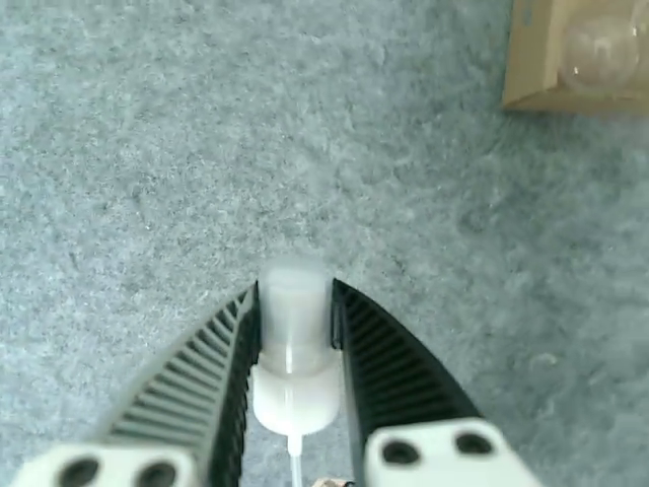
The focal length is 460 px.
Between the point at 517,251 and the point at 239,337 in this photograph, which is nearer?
the point at 239,337

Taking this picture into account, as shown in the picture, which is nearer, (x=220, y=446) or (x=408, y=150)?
(x=220, y=446)

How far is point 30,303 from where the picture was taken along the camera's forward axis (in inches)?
10.88

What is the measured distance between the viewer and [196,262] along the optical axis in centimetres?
26.2

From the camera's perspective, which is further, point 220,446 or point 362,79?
point 362,79

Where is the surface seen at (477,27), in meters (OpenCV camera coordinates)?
(0.075, -0.108, 0.227)

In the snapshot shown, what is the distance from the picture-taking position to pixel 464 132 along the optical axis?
0.23 metres

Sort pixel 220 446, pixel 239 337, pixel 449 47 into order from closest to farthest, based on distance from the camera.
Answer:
1. pixel 220 446
2. pixel 239 337
3. pixel 449 47

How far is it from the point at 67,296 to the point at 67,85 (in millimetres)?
121

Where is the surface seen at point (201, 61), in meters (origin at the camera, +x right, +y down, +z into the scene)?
(-0.066, -0.099, 0.244)

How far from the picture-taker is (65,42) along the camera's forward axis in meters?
0.25

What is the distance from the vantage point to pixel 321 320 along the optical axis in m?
0.13

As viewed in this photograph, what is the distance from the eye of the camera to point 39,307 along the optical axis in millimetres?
276

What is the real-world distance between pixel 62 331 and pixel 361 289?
0.18m

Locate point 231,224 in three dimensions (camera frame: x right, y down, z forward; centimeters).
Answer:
(-5.2, -1.3, 25.6)

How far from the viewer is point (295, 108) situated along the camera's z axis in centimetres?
24.2

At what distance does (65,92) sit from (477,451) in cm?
27.5

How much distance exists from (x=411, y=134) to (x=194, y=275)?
0.472ft

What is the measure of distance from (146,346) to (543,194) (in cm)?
23.8

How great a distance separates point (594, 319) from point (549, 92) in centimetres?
12.2

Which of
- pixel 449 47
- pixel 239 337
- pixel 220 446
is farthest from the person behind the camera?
pixel 449 47

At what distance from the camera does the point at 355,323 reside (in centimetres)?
11.2

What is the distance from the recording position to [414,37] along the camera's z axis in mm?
230
